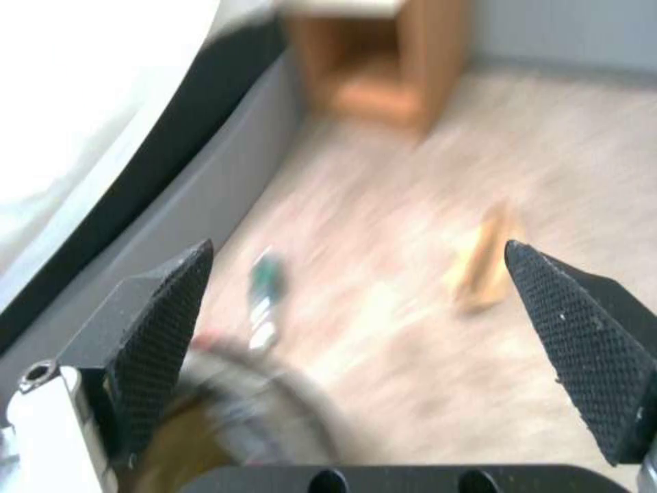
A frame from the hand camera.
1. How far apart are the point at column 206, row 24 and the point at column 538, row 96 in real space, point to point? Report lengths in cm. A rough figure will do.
88 cm
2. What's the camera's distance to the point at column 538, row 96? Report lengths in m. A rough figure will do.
0.93 m
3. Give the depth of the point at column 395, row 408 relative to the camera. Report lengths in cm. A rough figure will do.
59 cm
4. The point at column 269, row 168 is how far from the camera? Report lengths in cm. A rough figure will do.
104 cm
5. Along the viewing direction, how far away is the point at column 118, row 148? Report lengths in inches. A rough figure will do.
26 in
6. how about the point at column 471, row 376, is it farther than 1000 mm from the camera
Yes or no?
No
